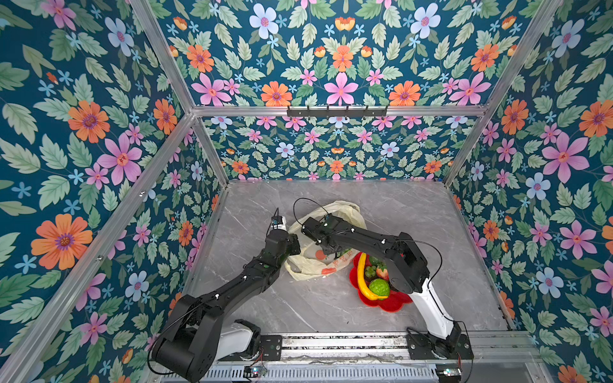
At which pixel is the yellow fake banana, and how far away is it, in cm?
(366, 290), 81.9 cm
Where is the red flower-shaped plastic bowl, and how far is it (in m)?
(396, 300), 0.827 m
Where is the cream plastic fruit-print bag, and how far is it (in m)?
(311, 263), 0.880 m
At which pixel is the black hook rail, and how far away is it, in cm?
(327, 113), 93.9 cm
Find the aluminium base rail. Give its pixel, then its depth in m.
(362, 345), 0.768 m
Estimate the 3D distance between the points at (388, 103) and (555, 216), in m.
0.666
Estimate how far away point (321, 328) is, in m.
0.802
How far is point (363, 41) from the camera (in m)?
0.770
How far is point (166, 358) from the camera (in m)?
0.416
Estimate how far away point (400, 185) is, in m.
1.235
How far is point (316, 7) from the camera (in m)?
0.696
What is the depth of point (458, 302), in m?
0.854
